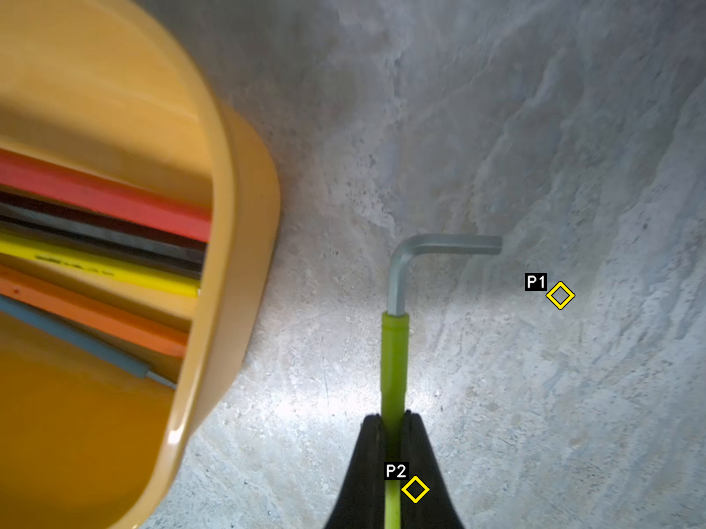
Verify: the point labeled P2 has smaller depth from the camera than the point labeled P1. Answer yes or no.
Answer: Yes
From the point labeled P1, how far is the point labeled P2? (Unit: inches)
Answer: 4.5
